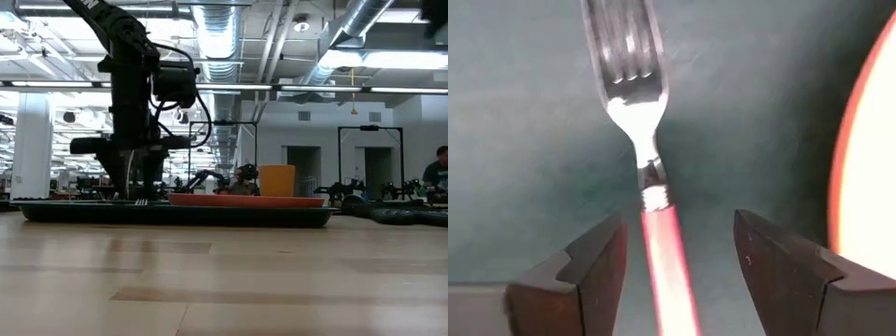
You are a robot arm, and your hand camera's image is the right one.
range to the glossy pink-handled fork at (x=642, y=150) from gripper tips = 3.7 centimeters
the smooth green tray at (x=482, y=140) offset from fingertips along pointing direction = 3.1 centimeters
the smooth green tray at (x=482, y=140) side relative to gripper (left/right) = left
